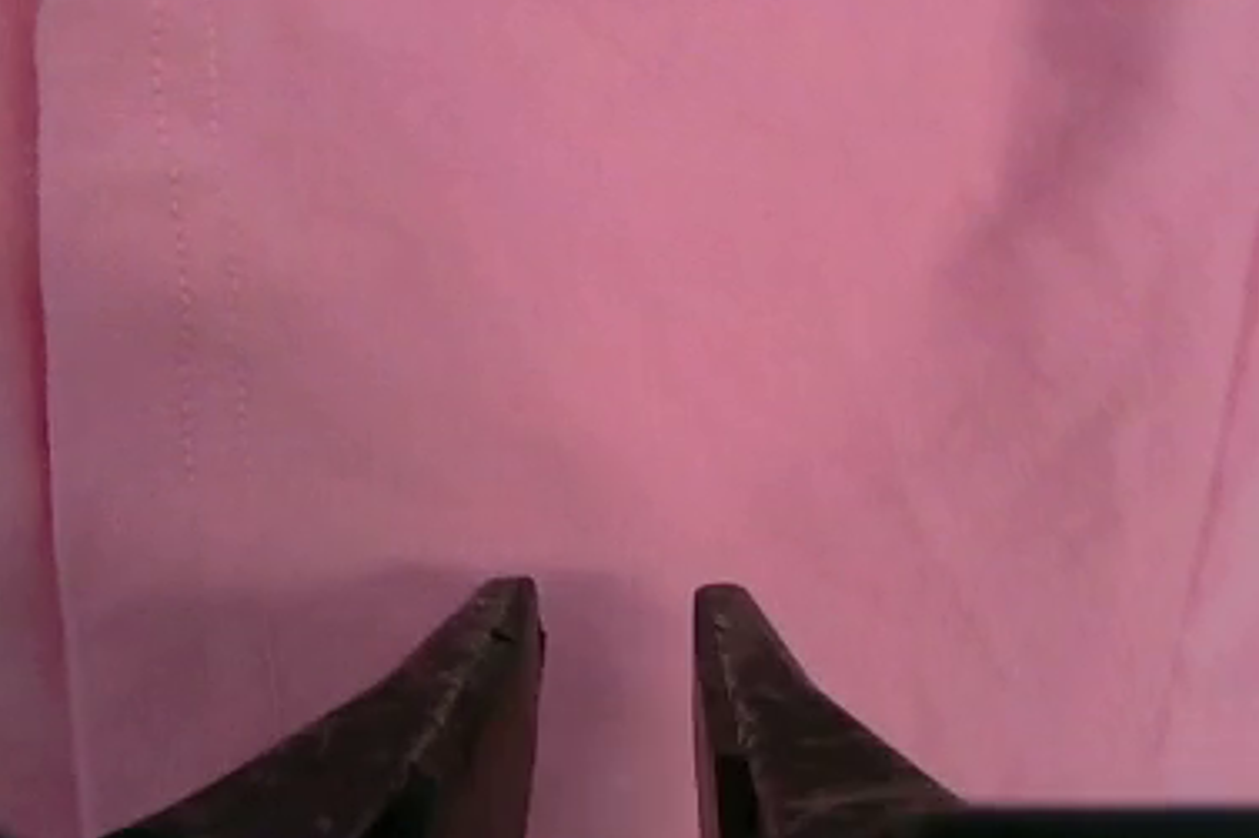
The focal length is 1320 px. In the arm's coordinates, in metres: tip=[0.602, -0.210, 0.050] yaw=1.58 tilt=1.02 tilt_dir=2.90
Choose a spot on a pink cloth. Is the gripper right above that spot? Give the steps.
Pink cloth: at (629, 128)
Spot straight below the gripper: (569, 610)
Error right in the image ~ 0.008 m
Error up in the image ~ 0.062 m
Image right, in the arm's axes = (cos(yaw), sin(yaw)) = (cos(1.58), sin(1.58)) = (-0.009, 1.000)
Image up, in the arm's axes = (-sin(yaw), cos(yaw)) = (-1.000, -0.009)
Move = error right * image right + error up * image up = 0.008 * (-0.009, 1.000) + 0.062 * (-1.000, -0.009) = (-0.062, 0.007) m
Goal = tip + move = (0.602, -0.210) + (-0.062, 0.007) = (0.540, -0.203) m
Length of the move = sqrt((-0.062)**2 + 0.007**2) = 0.062 m
Lined up (within 0.02 m)? 0.062 >= 0.02, so no
